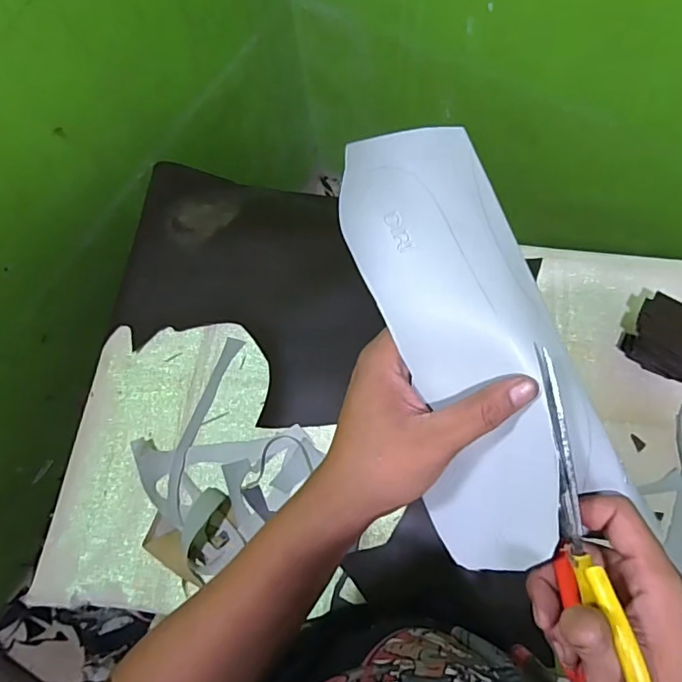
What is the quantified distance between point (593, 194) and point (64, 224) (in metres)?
1.077

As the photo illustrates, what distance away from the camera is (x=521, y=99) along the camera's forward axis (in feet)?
3.491

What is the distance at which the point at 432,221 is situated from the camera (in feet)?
0.949

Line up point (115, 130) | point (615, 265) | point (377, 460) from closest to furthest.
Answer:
point (377, 460)
point (615, 265)
point (115, 130)

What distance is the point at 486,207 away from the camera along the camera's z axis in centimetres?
30.1

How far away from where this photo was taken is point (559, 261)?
811 millimetres

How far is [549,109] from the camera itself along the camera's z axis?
105.4cm

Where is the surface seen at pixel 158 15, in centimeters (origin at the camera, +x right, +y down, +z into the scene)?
(-30.3, -54.5, 89.8)

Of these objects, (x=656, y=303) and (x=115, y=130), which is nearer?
(x=656, y=303)

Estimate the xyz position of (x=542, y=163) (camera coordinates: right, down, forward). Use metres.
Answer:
(0.451, -0.394, 1.157)

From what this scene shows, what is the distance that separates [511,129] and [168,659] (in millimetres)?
1140

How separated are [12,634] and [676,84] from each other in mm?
1892

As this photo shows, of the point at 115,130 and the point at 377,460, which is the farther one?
the point at 115,130

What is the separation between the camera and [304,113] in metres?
1.446

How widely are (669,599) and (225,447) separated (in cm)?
60.1

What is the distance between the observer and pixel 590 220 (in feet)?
3.952

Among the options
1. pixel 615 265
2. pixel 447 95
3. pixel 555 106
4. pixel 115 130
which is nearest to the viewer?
pixel 615 265

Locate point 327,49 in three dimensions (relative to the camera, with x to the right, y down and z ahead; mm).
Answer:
(-29, -710, 1289)

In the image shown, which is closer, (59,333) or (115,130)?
(115,130)

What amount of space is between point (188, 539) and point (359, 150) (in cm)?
56.9

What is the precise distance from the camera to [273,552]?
1.023 feet

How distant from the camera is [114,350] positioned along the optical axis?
79.5cm

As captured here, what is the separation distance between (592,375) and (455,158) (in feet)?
1.881
